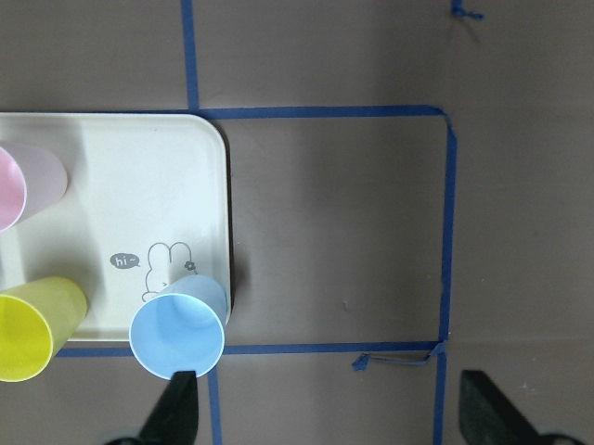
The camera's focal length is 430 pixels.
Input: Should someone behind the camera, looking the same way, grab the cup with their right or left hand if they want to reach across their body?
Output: right
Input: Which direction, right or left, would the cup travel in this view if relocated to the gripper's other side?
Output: right
